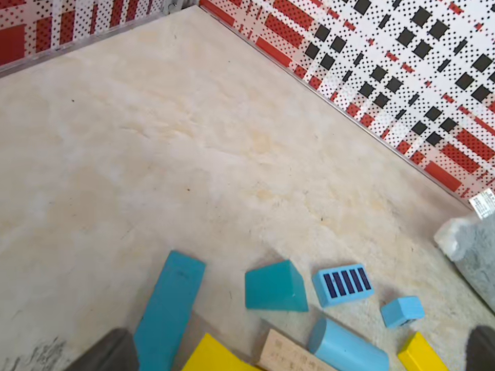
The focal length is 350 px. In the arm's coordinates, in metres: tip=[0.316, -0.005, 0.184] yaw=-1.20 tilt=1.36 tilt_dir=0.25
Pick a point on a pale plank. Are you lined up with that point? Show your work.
Pale plank: at (304, 370)
Going straight down, the gripper lands: below the picture
Gap right in the picture ≈ 0.092 m
Gap up in the picture ≈ 0.054 m
Picture right, in the arm's axes = (cos(yaw), sin(yaw)) = (cos(-1.20), sin(-1.20)) = (0.362, -0.932)
Picture up, in the arm's axes = (-sin(yaw), cos(yaw)) = (0.932, 0.362)
Move = gap right × picture right + gap up × picture up = 0.092 × (0.362, -0.932) + 0.054 × (0.932, 0.362) = (0.084, -0.066) m
New position = tip + move = (0.316, -0.005) + (0.084, -0.066) = (0.400, -0.071) m
Distance to move = √(0.084² + (-0.066)²) = 0.107 m
Lined up (within 0.02 m)? 0.107 ≥ 0.02, so no
